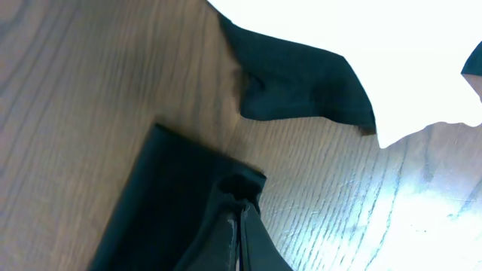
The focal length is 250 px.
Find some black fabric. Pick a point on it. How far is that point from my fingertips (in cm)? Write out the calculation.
Where the fingertips would meet: pixel (238, 224), depth ≈ 9.5 cm
Black fabric: pixel (303, 83), depth ≈ 21.2 cm
Forward = object depth - fingertip depth = 21.2 - 9.5 = 11.7 cm
Right of the fingertips ≈ 5.7 cm
Down from the fingertips ≈ -7.9 cm
Distance = sqrt(forward^2 + right^2 + down^2) = sqrt(11.7^2 + 5.7^2 + (-7.9)^2) = 15.2 cm
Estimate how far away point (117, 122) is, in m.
0.249
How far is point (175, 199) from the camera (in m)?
0.243
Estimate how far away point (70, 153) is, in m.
0.257
